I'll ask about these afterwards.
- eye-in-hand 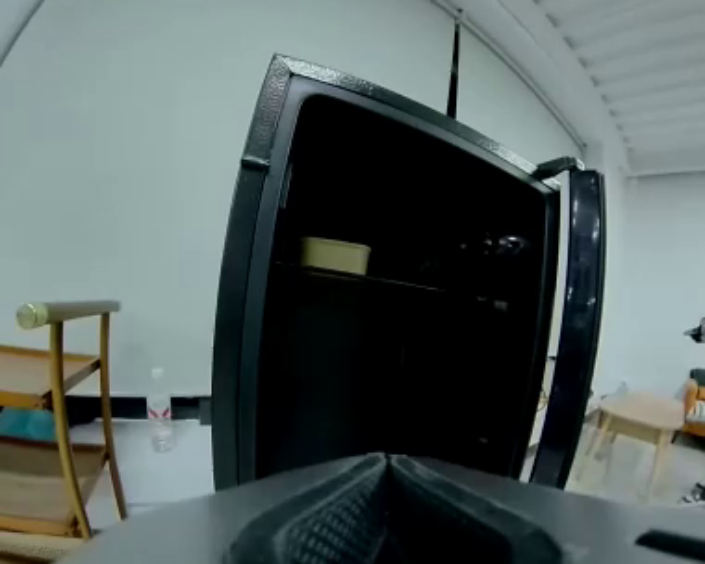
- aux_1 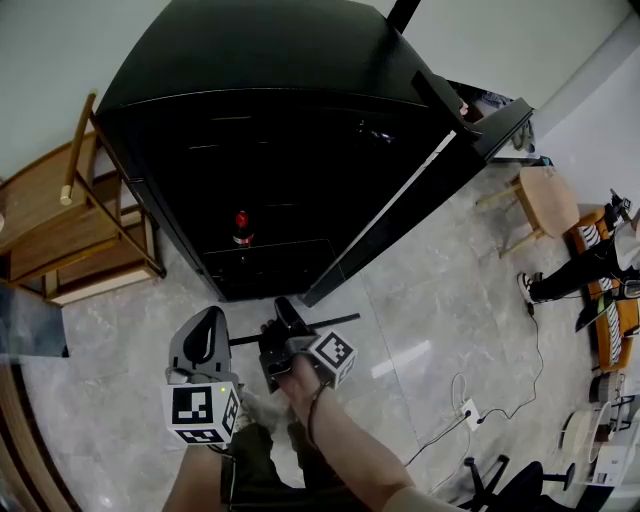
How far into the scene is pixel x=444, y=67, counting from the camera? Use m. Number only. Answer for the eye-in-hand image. 1.25
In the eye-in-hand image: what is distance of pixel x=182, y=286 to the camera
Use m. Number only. 0.76
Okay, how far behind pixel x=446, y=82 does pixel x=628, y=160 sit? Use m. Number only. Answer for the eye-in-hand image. 0.93
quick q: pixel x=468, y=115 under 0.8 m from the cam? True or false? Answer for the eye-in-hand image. False.
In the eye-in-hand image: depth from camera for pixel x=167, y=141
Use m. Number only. 0.73
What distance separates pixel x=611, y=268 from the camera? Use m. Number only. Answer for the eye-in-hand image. 1.93
